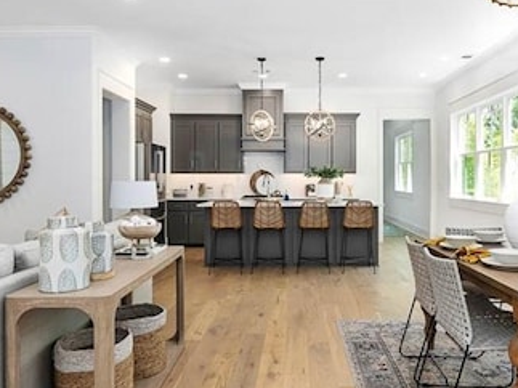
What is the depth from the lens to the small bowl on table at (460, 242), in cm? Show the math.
Edge pixels: (442, 241), (475, 243)
Physical span parallel to the image plane ≈ 21.9 cm
Span in pixels = √((475 - 442)² + (243 - 241)²) = 33 px
Focal length ≈ 490 px
Depth = focal length · physical span / span in pixels = 490 · 21.9 / 33 = 325.2 cm
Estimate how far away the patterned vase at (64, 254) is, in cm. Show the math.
Edge pixels: (64, 215), (64, 293)
Physical span parallel to the image plane ≈ 31.9 cm
Span in pixels = 293 - 215 = 78 px
Depth = focal length · physical span / span in pixels = 490 · 31.9 / 78 = 200.4 cm
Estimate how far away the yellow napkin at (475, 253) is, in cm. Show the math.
Edge pixels: (457, 259), (488, 250)
Physical span parallel to the image plane ≈ 17.3 cm
Span in pixels = √((488 - 457)² + (259 - 250)²) = 32 px
Depth = focal length · physical span / span in pixels = 490 · 17.3 / 32 = 264.9 cm
